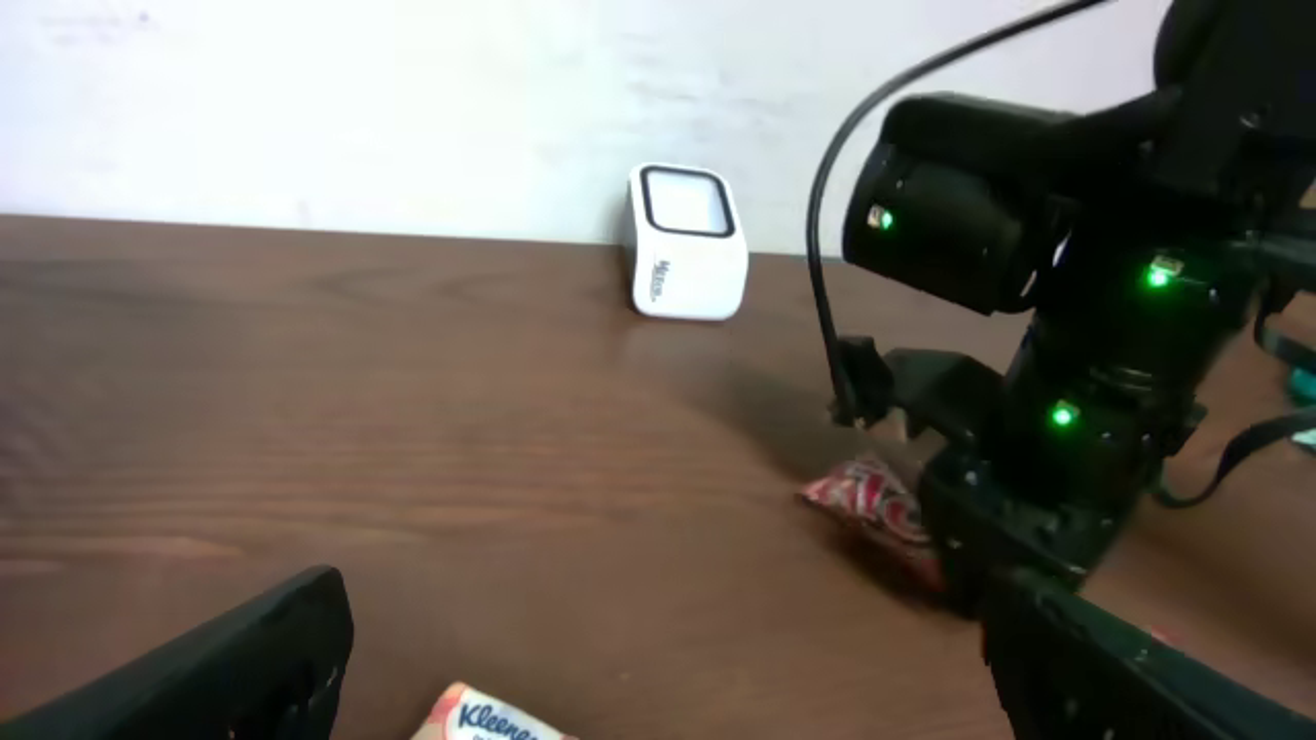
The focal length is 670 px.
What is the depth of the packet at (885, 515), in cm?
36.3
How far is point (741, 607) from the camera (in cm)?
30.7
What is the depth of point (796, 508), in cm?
37.1
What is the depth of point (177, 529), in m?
0.28
